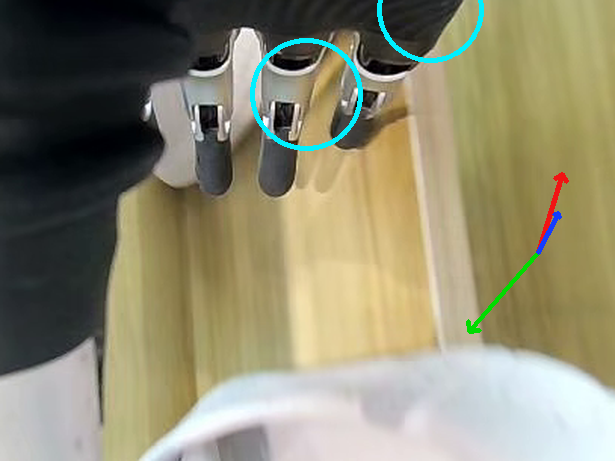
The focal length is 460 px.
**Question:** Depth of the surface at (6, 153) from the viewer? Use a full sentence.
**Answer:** The distance between the lens and the surface at (6, 153) is 0.039 m.

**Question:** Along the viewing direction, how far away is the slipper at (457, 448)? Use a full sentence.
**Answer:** From where the picture was taken, the slipper at (457, 448) is about 0.102 m away.

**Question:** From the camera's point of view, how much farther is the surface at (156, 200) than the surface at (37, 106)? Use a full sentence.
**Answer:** With the surface at (37, 106) set to zero depth, the surface at (156, 200) sits at 0.245 m.

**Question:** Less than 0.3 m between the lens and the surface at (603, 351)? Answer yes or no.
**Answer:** yes

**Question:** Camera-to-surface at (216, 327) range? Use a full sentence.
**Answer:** The surface at (216, 327) has a depth from the camera of 0.257 m.

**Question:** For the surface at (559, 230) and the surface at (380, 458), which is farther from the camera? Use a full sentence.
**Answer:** Ranking the surface at (559, 230) and the surface at (380, 458) by depth, the farther comes out as the surface at (559, 230).

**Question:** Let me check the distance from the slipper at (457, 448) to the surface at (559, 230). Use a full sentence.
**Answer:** A string stretched from the slipper at (457, 448) to the surface at (559, 230) would measure 0.092 m.

